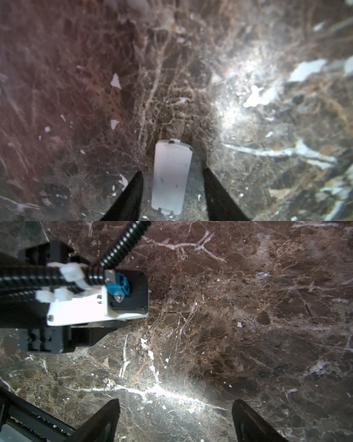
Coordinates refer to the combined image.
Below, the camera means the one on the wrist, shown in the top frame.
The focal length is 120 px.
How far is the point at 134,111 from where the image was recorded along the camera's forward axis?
0.260ft

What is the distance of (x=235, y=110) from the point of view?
0.238 feet

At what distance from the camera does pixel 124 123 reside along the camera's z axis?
0.084 meters

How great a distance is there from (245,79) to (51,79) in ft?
0.372

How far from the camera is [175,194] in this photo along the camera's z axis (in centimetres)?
9.0

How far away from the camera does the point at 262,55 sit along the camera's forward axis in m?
0.060

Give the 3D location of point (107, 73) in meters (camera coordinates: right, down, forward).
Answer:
(-0.037, -0.018, 0.071)

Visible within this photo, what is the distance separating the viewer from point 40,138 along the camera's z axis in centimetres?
9.7

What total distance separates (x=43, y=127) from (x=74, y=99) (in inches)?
1.58

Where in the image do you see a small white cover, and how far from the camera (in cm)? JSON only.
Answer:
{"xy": [172, 175], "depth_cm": 8.6}

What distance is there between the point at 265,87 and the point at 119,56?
80 mm

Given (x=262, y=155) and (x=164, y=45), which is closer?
(x=164, y=45)

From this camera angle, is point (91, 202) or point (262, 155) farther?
point (91, 202)

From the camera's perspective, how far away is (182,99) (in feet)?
0.239

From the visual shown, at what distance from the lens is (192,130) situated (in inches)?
3.17

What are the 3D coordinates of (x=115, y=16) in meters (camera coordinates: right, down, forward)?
(-0.028, -0.041, 0.060)

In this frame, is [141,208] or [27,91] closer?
[27,91]
